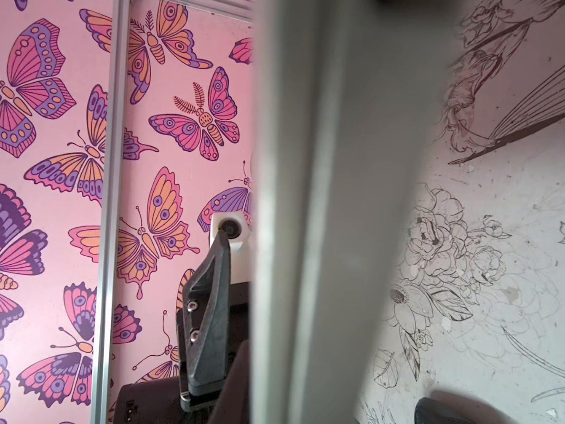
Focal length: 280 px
Along the camera's viewing axis, the spot at (12, 140) is twenty-one inches out.
The distance from the camera to the spot at (8, 283) is twenty-two inches.
In camera coordinates, the spot at (219, 51) has a depth of twenty-six inches.
Going straight from the spot at (553, 70) to the spot at (519, 316) covers seven inches.
The spot at (175, 181) sits twenty-six inches from the camera.
The estimated distance from the spot at (219, 51) to the spot at (139, 139) is eleven inches.
